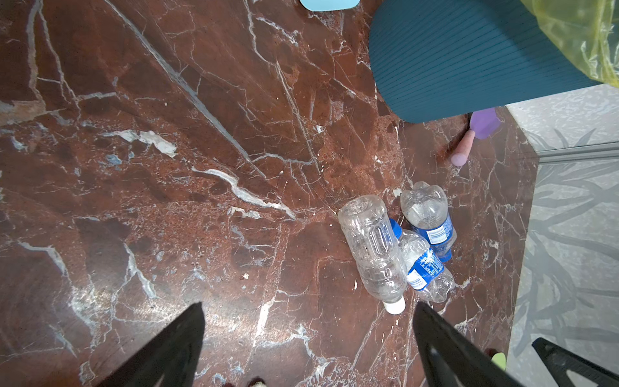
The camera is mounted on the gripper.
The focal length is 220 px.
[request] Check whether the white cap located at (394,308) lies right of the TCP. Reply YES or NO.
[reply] YES
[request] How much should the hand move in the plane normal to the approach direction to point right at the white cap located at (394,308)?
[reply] To line the gripper up with the white cap located at (394,308) in its own frame, it should move 0.124 meters right and 0.185 meters down.
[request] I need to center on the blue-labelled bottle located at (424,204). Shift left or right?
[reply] It's right for the blue-labelled bottle located at (424,204).
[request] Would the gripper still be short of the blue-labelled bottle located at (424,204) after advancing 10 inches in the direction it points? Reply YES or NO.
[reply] NO
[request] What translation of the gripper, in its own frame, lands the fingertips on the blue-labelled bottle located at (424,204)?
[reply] Move the gripper 0.170 meters right, 0.066 meters down and 0.207 meters forward.
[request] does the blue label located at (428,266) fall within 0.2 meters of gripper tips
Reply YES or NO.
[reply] NO
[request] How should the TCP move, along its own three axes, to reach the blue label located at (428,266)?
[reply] The fingertips will meet the blue label located at (428,266) after a gripper-frame move of 0.189 meters right, 0.158 meters down and 0.188 meters forward.
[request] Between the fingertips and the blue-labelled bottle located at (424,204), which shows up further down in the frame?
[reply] The fingertips are further down in the frame.
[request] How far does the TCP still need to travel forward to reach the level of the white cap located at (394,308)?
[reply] Around 0.142 meters to go.
